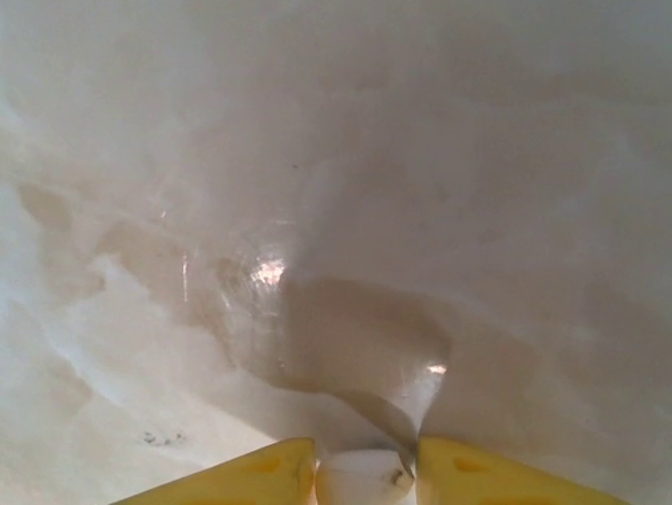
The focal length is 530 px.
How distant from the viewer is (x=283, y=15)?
0.07m

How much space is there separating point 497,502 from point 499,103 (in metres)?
0.05

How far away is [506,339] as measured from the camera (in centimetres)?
7.7

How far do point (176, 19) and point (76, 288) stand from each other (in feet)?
0.17

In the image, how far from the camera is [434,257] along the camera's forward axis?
0.07 m

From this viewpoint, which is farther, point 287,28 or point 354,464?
point 354,464

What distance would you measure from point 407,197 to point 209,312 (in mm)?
40

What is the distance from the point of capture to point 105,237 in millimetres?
90

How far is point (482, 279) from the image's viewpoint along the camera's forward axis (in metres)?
0.07

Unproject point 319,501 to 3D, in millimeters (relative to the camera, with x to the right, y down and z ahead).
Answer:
(-3, 44, 91)

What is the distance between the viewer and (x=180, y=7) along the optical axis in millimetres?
71

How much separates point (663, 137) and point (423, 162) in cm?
2.9

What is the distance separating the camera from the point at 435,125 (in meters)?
0.07

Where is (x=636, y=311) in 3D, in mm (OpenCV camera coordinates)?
(42, 8, 70)

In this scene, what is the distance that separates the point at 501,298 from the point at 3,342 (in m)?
0.10

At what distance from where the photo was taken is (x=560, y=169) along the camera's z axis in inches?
2.60

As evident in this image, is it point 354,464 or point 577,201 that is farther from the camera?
point 354,464

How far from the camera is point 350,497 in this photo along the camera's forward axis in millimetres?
88

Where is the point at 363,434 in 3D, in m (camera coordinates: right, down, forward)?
(0.005, 0.032, 0.092)

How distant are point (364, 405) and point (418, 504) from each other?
0.071 feet
